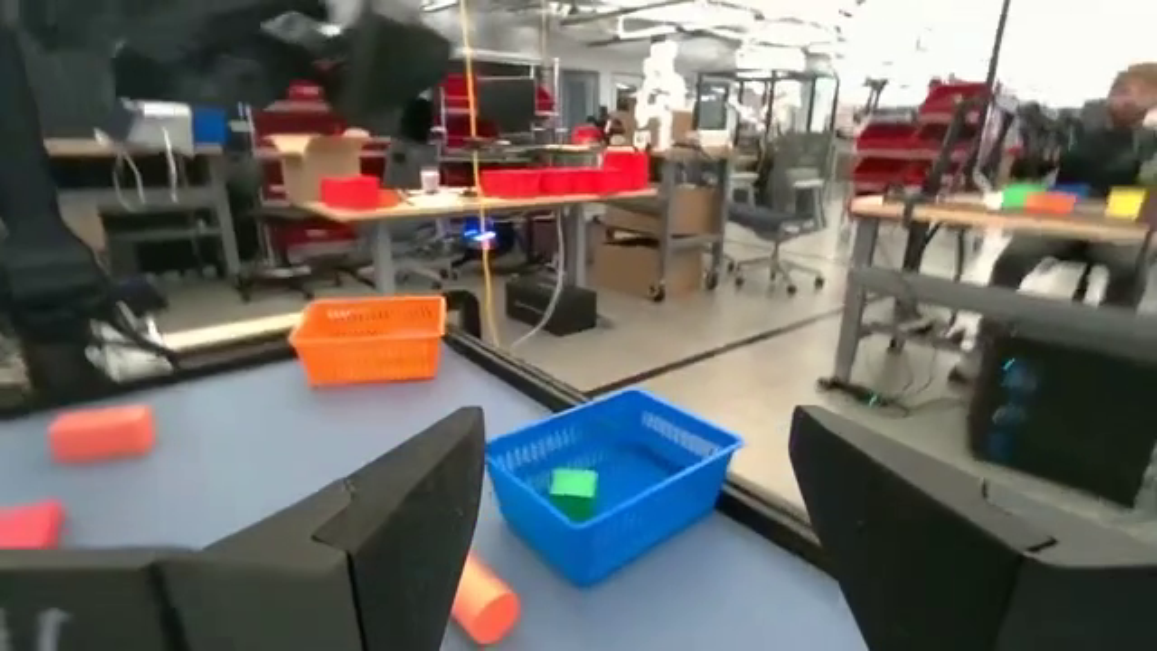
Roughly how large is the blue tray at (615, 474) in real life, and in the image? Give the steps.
True size ≈ 16.6 cm
Edges: (508, 524), (738, 437)
Size in pixels = √((738 - 508)² + (524 - 437)²) = 246 px
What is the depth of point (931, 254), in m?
2.84
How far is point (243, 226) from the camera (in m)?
3.53
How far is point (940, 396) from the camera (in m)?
2.50
